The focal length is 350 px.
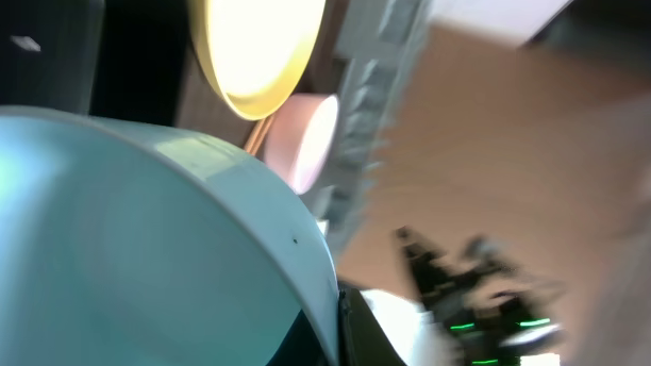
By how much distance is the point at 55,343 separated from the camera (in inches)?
4.27

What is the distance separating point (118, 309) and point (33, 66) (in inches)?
3.92

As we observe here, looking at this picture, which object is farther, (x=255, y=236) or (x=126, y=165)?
(x=126, y=165)

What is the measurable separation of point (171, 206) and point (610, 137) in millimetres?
1142

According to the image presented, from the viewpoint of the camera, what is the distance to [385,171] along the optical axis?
3.352 feet

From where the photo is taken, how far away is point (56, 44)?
0.140 metres

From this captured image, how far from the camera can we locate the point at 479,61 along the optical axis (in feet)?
3.108

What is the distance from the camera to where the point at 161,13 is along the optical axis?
0.153 m

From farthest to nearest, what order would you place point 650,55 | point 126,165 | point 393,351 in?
point 650,55
point 126,165
point 393,351

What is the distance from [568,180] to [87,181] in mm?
1113

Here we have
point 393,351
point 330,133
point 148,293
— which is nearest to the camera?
point 393,351

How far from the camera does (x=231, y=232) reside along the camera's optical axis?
118 mm

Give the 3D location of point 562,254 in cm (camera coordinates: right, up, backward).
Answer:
(66.6, -20.2, -95.6)

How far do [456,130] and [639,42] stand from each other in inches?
19.61

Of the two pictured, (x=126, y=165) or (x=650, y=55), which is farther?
(x=650, y=55)

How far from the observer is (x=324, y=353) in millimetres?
61

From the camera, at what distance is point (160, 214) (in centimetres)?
11.3

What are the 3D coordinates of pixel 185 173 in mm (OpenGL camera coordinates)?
(-25, 2, -61)

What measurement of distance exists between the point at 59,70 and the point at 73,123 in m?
0.100

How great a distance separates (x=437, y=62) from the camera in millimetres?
968

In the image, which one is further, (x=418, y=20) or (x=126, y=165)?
(x=418, y=20)

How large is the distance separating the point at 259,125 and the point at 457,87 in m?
0.788

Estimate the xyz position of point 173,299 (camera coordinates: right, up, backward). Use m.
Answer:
(-0.055, -0.042, -0.125)
